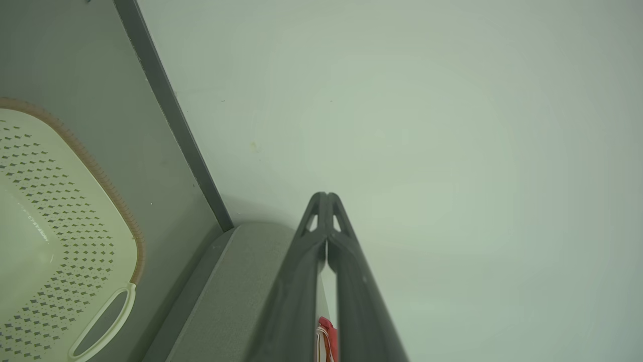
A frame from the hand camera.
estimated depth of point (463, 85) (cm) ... 33.2
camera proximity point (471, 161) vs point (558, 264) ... point (471, 161)
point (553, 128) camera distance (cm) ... 33.0
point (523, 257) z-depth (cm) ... 46.0
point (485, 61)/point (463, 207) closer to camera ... point (485, 61)
